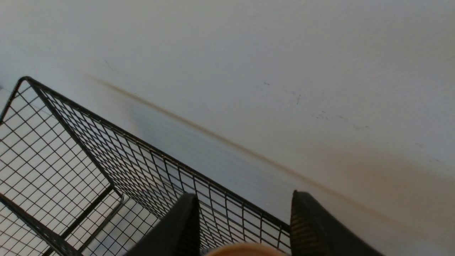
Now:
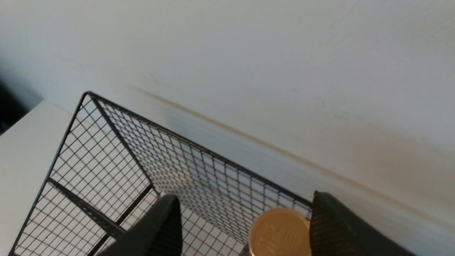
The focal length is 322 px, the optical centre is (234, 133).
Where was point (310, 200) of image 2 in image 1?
[281, 212]
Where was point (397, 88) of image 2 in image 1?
[386, 85]
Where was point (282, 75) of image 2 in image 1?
[250, 64]
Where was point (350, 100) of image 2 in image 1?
[329, 99]
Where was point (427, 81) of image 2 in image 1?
[424, 77]
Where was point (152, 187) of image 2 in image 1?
[112, 189]
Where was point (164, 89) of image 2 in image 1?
[121, 78]
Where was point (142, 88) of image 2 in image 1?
[98, 76]
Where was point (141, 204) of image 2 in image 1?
[99, 207]
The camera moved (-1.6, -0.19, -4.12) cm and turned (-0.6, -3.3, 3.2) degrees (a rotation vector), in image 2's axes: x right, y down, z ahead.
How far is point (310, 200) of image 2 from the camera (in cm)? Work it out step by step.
Same point in image 1: (281, 212)
Lens distortion: small
With the camera's turn undone = (281, 212) rotated by (0.6, 3.3, -3.2) degrees = (304, 206)
Disparity in x = 304 - 310 = -6 px, too small to triangulate
Depth: about 36.2 cm
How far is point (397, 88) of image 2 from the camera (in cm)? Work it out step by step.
Same point in image 1: (386, 85)
Lens distortion: small
With the camera's turn undone = (386, 85) rotated by (0.6, 3.3, -3.2) degrees = (406, 71)
Disparity in y = 71 - 88 = -17 px
Pixels from centre = 71 - 133 = -62 px
Depth = (focal length * move down - pixels from centre * move ahead) / disparity = (322 * (-0.19) - (-62) * (-4.12)) / (-17) = (-61.18 - 255.44) / (-17) = -316.62 / (-17) = 18.6 cm
